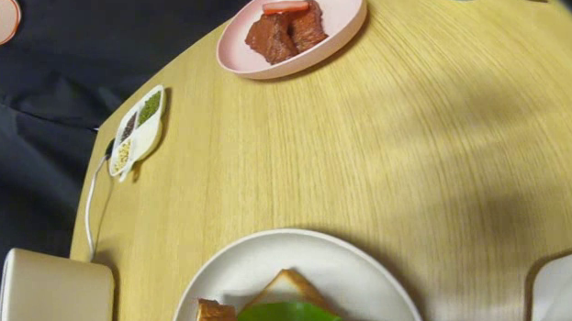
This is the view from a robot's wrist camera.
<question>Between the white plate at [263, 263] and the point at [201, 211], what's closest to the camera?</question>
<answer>white plate at [263, 263]</answer>
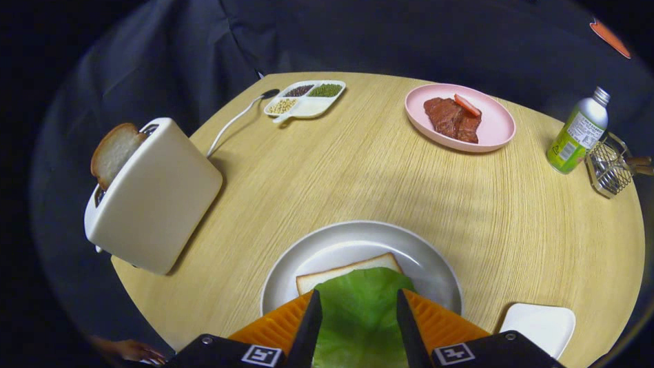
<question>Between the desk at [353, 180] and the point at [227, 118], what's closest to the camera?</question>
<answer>desk at [353, 180]</answer>
